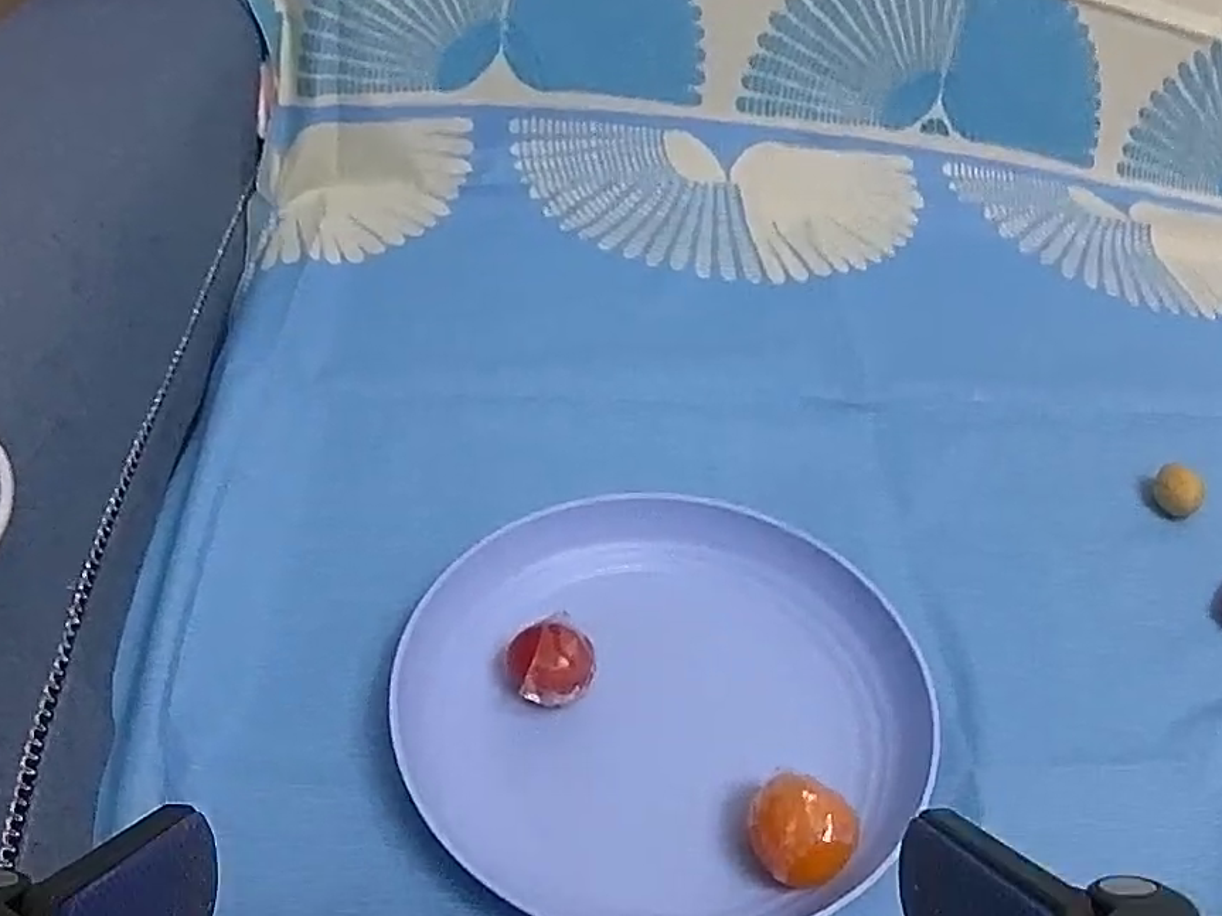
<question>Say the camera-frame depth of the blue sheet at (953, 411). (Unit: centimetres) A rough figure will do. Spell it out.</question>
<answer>Fifty-three centimetres</answer>
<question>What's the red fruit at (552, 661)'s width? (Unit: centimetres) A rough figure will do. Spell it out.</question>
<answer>Three centimetres</answer>
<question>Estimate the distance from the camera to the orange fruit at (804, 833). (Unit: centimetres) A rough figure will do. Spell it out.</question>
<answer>Thirty-three centimetres</answer>
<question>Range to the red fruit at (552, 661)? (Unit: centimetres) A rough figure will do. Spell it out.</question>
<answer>Thirty-eight centimetres</answer>
